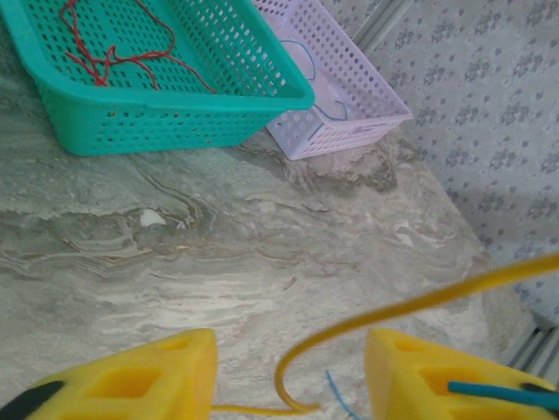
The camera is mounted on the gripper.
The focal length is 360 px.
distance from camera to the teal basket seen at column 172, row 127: 319 mm.
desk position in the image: column 217, row 250
